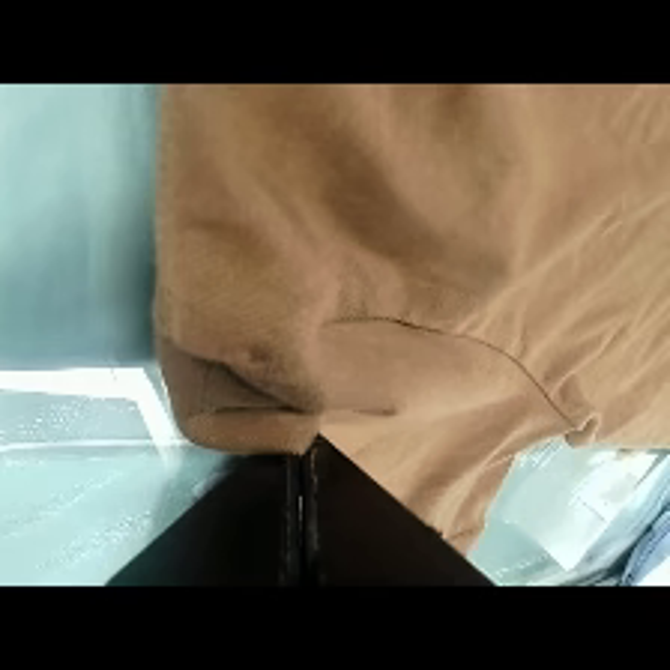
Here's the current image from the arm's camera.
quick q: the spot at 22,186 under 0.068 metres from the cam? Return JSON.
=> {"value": false}
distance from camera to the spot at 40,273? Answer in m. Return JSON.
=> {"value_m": 0.125}
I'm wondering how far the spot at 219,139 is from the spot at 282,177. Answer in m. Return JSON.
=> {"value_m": 0.018}
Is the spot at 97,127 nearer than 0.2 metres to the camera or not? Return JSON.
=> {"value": true}
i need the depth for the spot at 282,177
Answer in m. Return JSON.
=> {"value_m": 0.139}
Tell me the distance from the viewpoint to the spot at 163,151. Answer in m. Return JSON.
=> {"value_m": 0.123}
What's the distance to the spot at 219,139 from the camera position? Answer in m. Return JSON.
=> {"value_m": 0.124}
